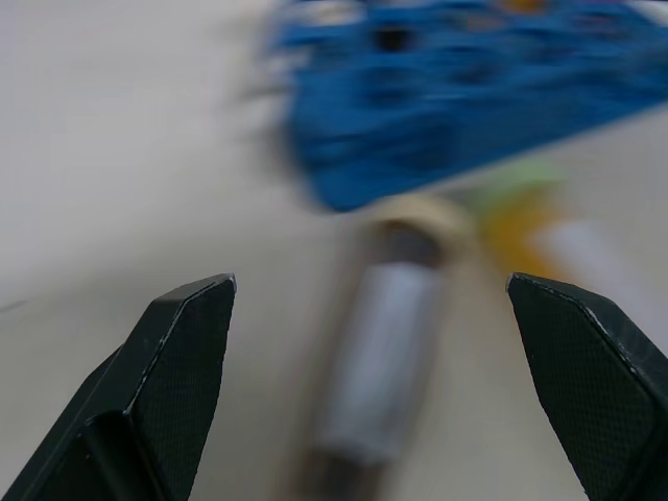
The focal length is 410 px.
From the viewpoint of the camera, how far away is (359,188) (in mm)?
182

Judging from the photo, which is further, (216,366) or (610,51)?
(610,51)

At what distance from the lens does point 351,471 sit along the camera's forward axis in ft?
0.361

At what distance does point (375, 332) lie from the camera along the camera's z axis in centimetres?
12.6

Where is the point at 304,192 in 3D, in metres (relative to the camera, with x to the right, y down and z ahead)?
(-0.013, -0.027, 0.184)

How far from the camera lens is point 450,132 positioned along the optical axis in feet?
0.559

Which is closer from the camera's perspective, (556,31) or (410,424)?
(410,424)

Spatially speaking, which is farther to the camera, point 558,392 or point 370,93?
point 370,93

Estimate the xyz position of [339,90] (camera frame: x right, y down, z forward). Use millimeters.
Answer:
(2, -66, 168)

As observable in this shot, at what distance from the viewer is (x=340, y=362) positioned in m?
0.139

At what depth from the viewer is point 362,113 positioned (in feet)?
0.531

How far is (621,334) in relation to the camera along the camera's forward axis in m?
0.066

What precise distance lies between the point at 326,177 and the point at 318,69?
0.150 ft

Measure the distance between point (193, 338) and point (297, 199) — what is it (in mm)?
113

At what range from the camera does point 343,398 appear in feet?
0.384

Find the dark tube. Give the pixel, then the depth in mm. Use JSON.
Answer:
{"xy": [381, 359], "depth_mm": 120}

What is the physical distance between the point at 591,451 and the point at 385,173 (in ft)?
0.440

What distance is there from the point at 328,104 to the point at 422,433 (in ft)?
0.408
